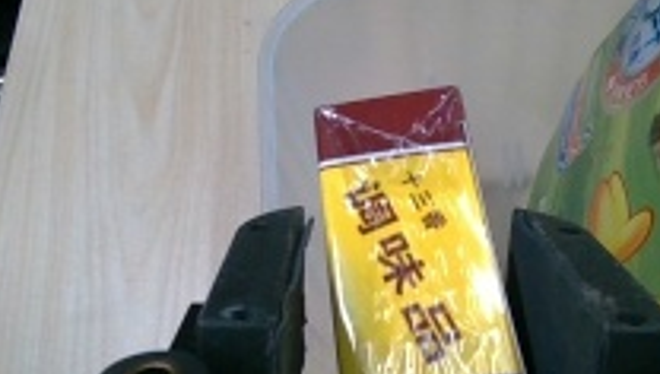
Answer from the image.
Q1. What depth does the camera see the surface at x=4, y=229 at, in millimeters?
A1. 262 millimeters

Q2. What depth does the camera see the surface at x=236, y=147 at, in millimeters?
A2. 267 millimeters

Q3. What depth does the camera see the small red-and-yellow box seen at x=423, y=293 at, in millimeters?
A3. 86 millimeters

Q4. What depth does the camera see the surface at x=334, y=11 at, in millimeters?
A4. 174 millimeters

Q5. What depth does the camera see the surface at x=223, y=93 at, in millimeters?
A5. 283 millimeters

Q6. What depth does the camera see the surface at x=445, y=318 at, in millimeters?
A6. 83 millimeters

